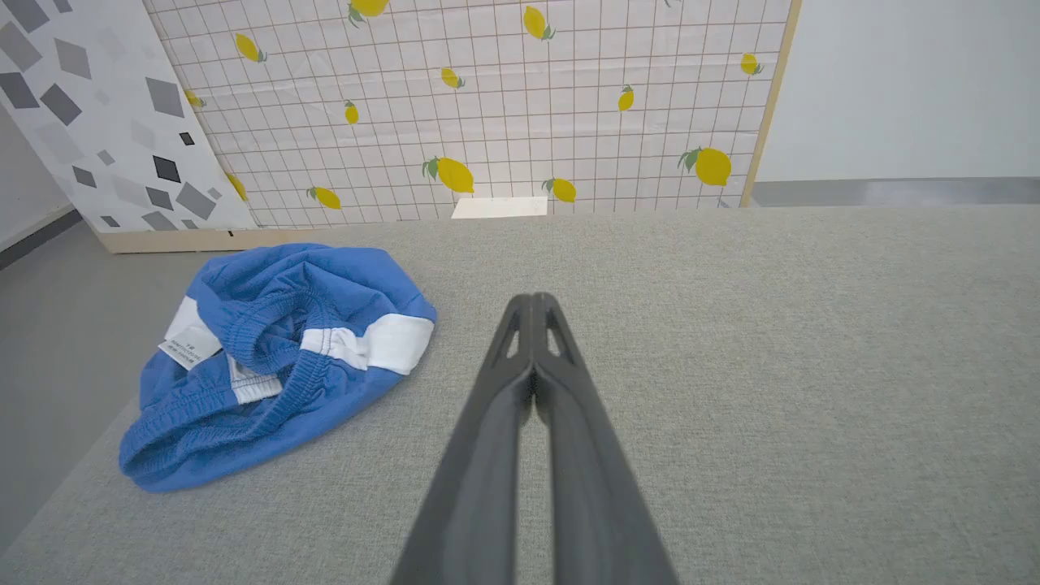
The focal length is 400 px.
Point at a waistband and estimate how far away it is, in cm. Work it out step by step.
Location: (269, 325)
Edges: (139, 408), (410, 278)
Span in the image = sqrt((410 - 139)^2 + (408 - 278)^2) = 301 px
Physical span ≈ 18.8 cm
Distance from the camera = focal length * physical span / span in the image = 400 * 18.8 / 301 = 25.0 cm
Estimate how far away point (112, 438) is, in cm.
26.9
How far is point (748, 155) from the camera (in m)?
0.851
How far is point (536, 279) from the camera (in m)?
0.337
